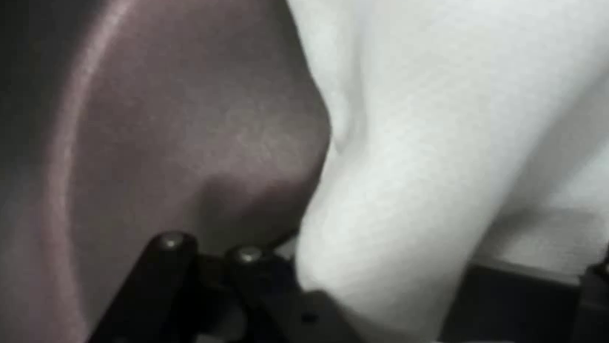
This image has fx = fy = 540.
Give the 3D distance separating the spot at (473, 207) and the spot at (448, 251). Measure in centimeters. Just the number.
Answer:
1.1
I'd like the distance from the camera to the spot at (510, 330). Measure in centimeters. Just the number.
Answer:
12.5
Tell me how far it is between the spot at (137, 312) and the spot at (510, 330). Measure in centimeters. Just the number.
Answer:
8.1
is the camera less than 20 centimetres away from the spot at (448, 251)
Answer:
yes
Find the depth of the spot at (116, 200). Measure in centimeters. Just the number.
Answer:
17.4
